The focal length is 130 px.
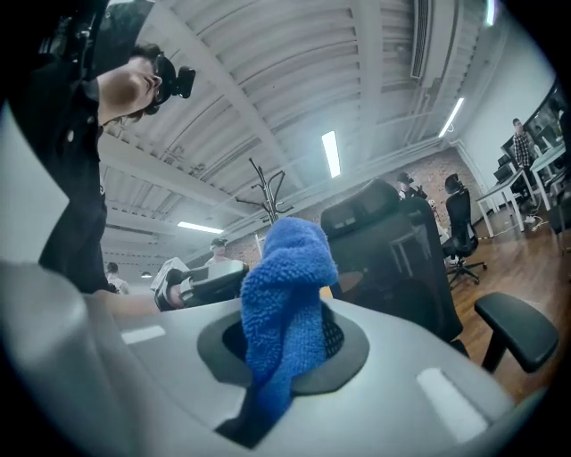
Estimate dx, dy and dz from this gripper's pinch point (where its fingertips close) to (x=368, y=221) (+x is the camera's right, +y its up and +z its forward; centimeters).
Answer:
(33.9, 7.4, 39.3)

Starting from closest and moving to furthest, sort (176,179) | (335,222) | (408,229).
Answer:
(408,229)
(335,222)
(176,179)

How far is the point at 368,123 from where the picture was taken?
1.76 metres

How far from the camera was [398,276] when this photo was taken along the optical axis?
0.38 meters

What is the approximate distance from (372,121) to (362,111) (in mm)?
255

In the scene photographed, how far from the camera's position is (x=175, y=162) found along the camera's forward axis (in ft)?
5.43

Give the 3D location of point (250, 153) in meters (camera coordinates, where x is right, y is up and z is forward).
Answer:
(-0.615, 1.234, 2.052)

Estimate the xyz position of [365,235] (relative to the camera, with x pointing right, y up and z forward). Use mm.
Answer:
(318, -34, 505)

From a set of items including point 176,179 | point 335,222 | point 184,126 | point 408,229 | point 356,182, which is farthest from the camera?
point 356,182

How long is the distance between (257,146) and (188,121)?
1.07 meters

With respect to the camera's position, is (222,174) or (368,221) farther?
(222,174)

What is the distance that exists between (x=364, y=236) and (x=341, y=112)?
2.20 m

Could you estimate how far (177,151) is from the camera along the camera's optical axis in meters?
1.51

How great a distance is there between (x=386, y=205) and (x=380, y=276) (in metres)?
0.27

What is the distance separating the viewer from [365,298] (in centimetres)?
43.8

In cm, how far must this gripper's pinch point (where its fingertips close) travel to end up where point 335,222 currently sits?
54.6

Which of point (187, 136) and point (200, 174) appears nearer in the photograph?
point (187, 136)

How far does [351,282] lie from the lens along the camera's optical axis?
494mm

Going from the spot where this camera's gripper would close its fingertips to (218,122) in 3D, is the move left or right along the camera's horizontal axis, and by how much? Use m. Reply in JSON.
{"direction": "left", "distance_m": 0.898}

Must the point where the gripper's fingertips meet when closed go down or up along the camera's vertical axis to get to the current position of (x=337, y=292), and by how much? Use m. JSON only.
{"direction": "down", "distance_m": 0.224}

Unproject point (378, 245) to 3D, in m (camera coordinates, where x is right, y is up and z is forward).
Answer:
(0.353, -0.070, 0.460)

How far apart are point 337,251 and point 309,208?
114.38 inches

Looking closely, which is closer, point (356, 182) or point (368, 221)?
point (368, 221)

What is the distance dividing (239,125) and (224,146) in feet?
1.39

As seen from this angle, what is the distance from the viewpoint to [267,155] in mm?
2204

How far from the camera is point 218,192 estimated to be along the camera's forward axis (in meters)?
2.62

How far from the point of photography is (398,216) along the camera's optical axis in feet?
1.39
